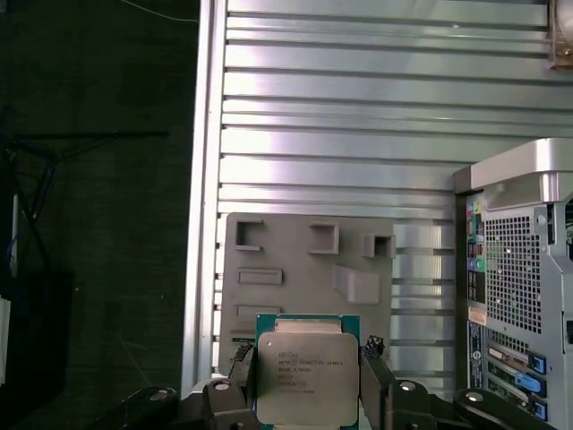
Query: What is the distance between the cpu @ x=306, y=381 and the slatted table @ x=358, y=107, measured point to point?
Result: 16.0 in
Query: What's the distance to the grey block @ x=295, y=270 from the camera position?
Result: 18.0 in
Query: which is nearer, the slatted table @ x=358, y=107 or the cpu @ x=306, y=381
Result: The cpu
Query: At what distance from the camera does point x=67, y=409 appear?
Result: 48.9 in
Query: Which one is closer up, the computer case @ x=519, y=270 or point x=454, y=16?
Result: The computer case @ x=519, y=270
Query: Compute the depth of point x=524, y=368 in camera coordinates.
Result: 13.6 in
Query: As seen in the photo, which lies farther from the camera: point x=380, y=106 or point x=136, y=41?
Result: Point x=136, y=41
